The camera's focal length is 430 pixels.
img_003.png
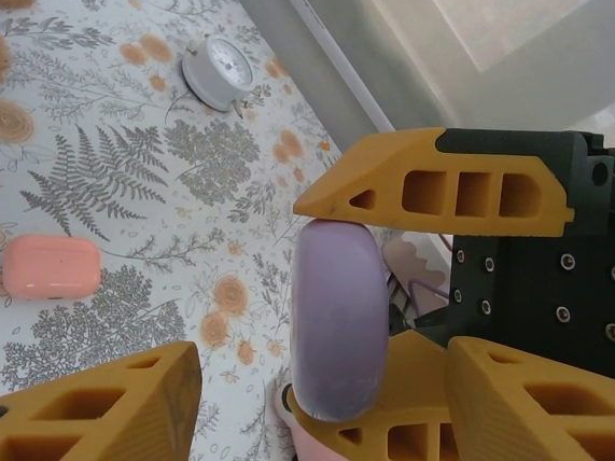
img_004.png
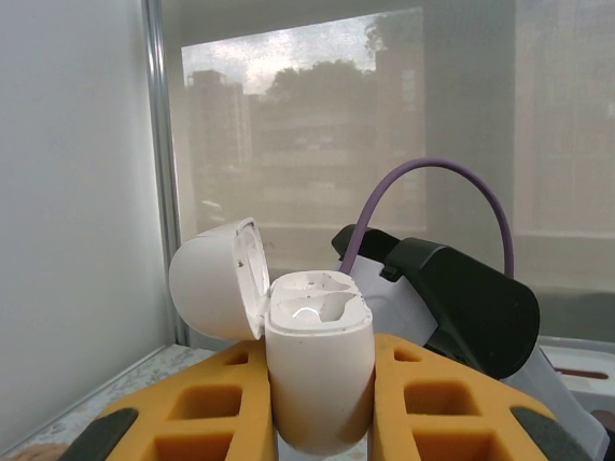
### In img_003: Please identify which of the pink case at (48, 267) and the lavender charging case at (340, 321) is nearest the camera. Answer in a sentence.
Of the pink case at (48, 267) and the lavender charging case at (340, 321), the lower depth value goes to the lavender charging case.

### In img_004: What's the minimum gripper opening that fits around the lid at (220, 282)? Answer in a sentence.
A grasp on the lid at (220, 282) requires a jaw opening of about 2.1 centimeters.

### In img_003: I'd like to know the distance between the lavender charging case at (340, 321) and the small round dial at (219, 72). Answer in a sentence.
The estimated distance from the small round dial at (219, 72) to the lavender charging case at (340, 321) is 45.4 centimeters.

